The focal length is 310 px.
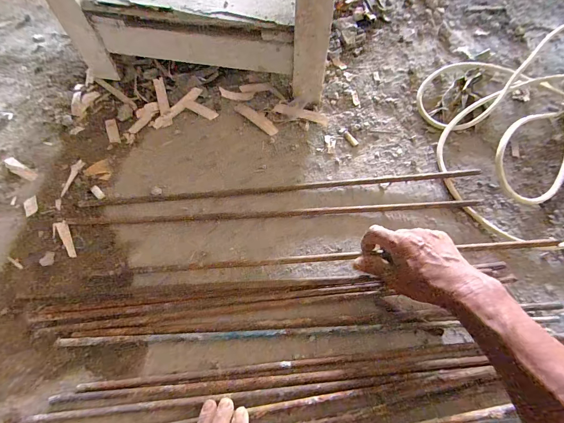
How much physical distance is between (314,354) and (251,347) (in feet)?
0.266

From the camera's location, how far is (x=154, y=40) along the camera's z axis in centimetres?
56.0

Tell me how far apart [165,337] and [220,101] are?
0.420m

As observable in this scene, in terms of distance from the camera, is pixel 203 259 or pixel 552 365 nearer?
pixel 552 365

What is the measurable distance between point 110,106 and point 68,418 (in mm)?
505

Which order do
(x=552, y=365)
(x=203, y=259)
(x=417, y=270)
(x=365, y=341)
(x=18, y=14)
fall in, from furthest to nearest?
(x=18, y=14), (x=203, y=259), (x=365, y=341), (x=417, y=270), (x=552, y=365)

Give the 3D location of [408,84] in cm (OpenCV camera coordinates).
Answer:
(24.9, -25.1, 60.3)

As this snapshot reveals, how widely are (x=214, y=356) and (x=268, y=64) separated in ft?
1.554

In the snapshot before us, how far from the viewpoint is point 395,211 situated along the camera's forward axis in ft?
1.585

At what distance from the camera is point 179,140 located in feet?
1.808

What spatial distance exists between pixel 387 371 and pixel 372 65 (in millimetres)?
555

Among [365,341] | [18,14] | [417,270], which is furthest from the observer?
[18,14]

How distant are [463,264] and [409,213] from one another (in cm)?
15.2

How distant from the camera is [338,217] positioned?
0.480m

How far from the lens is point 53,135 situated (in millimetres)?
566

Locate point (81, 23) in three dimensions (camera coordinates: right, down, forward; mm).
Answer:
(-335, -314, 513)

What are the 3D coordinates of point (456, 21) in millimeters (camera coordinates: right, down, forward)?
(388, -424, 681)

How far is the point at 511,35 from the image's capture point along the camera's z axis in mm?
660

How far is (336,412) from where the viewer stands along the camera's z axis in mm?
361

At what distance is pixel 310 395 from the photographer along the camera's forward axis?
0.369m

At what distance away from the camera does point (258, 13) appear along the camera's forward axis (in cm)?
49.4

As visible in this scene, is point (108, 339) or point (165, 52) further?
point (165, 52)

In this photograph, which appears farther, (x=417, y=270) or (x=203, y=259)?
(x=203, y=259)
